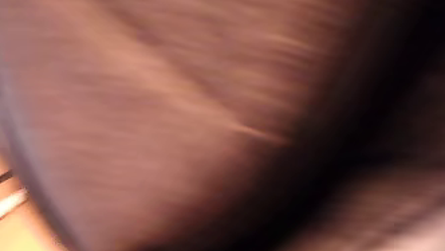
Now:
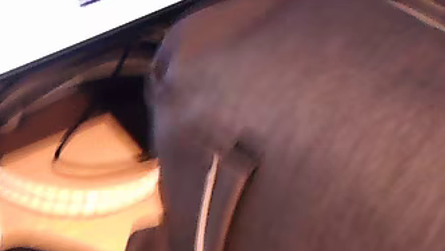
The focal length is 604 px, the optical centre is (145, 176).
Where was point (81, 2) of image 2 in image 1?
out of view
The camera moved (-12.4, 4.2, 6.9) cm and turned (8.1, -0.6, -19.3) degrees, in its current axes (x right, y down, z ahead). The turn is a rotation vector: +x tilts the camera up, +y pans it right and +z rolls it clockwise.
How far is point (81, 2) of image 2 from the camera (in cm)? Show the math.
Match in image 1: out of view, so can't triangulate
Depth by eye ≈ 46.6 cm
